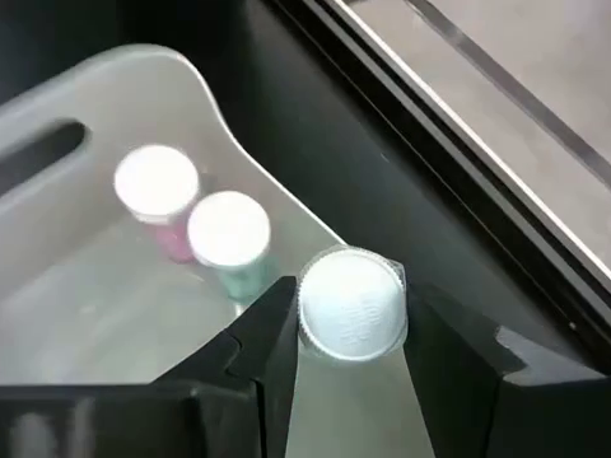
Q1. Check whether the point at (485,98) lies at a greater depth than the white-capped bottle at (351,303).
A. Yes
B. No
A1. A

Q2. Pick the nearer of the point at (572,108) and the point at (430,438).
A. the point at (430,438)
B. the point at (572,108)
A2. A

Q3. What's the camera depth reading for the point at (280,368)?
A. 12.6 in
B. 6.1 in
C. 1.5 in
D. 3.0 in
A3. D

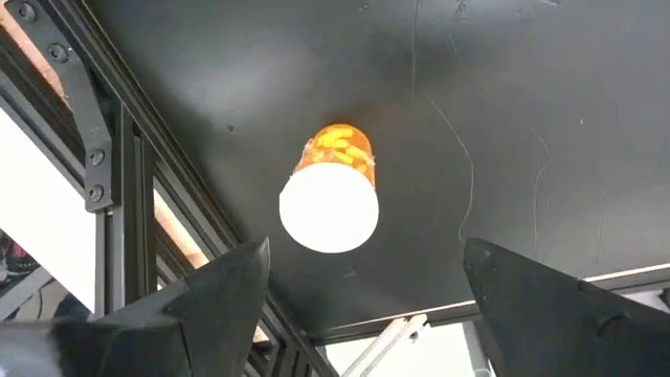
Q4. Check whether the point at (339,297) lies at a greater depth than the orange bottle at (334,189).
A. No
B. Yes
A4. B

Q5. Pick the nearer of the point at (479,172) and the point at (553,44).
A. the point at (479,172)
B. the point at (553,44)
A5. B

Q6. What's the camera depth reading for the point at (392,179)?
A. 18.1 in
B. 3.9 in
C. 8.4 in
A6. C

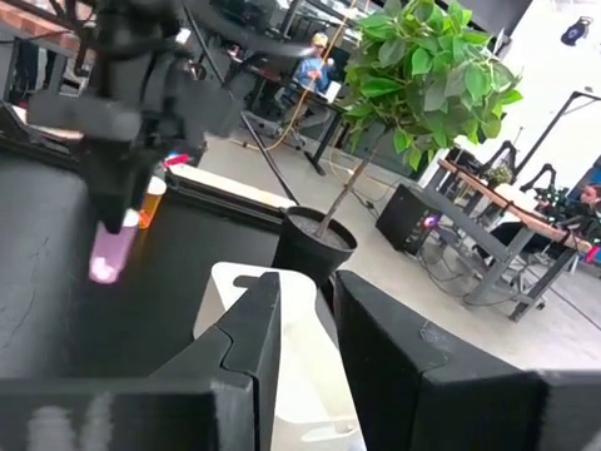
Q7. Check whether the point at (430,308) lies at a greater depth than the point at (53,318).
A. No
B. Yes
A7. B

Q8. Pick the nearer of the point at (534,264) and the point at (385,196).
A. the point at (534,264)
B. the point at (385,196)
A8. A

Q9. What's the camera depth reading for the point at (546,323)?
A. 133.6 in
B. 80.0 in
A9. A

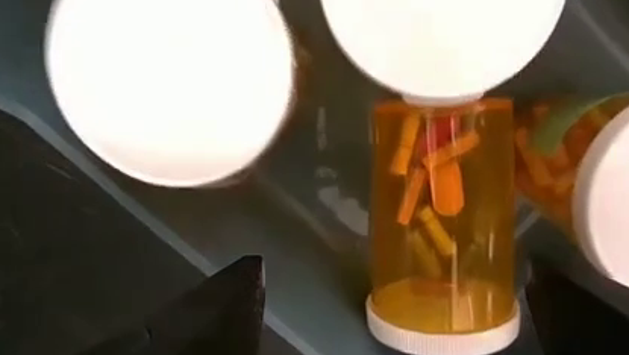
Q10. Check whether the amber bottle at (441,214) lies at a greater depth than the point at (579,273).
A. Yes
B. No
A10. A

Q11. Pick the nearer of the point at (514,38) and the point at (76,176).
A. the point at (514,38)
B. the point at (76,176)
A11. A

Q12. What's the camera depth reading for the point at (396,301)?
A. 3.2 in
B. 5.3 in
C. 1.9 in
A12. B

